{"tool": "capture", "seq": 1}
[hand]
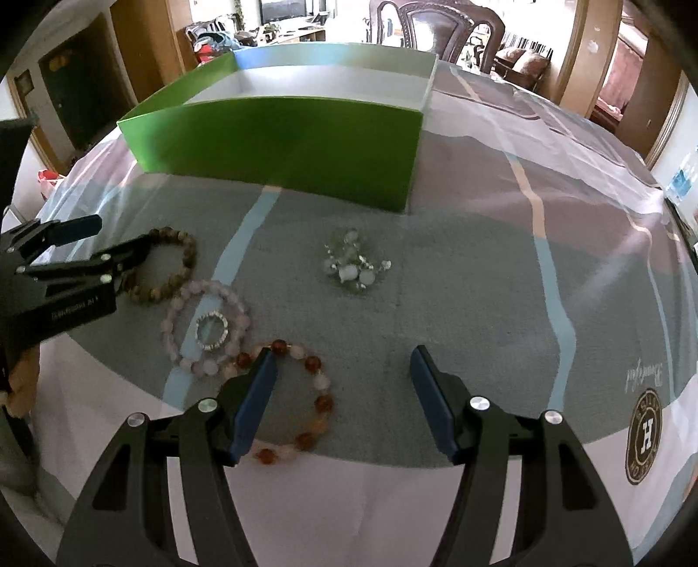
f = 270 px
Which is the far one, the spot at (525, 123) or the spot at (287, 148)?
The spot at (525, 123) is further.
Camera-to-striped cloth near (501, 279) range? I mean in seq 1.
15 cm or so.
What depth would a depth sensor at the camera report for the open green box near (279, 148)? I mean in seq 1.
Depth: 15 cm.
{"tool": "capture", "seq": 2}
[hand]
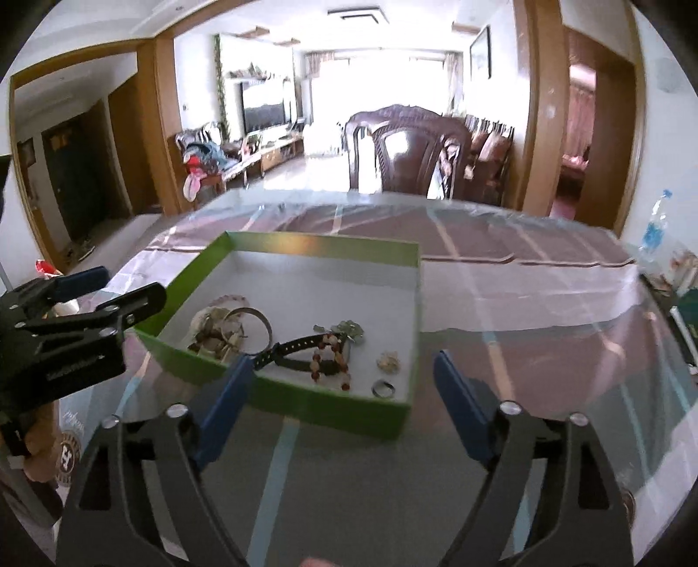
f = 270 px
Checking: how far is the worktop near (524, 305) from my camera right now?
Maybe 32 cm.
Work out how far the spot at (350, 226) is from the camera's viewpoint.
That's 51 cm.
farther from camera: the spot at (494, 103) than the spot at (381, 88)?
Nope.
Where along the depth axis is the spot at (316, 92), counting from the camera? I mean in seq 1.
Maybe 28 cm.
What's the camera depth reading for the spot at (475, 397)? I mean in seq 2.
It's 7 cm away.
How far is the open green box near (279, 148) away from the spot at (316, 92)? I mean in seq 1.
~21 cm
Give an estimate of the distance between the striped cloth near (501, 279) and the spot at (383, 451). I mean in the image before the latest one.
12 cm or so.
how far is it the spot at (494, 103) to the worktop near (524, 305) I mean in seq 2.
334 cm
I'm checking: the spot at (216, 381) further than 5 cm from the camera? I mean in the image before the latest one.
Yep.
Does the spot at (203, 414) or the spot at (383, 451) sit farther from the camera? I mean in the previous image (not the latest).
The spot at (383, 451) is further away.
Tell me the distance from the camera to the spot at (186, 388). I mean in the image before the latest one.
It's 12 cm away.
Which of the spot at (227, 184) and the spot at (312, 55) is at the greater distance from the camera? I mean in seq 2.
The spot at (312, 55) is more distant.
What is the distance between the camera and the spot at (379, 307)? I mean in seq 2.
Around 33 cm.
